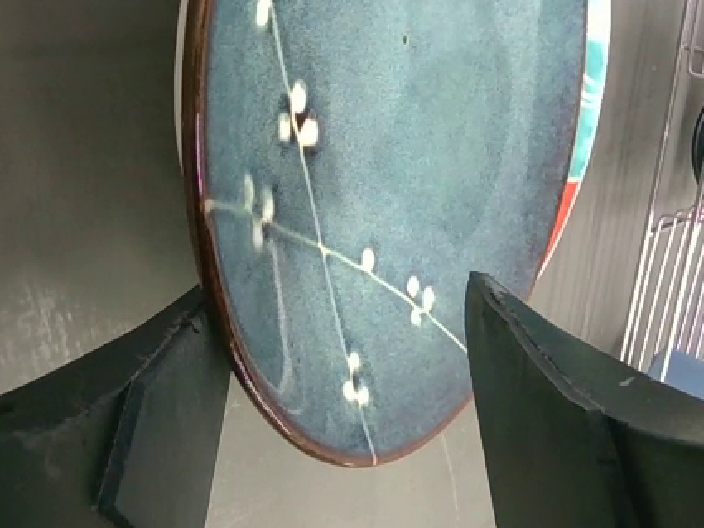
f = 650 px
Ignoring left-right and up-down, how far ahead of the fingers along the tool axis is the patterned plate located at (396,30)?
81 mm
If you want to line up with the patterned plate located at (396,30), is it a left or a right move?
Right
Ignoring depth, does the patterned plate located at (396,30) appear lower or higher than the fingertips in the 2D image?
Higher
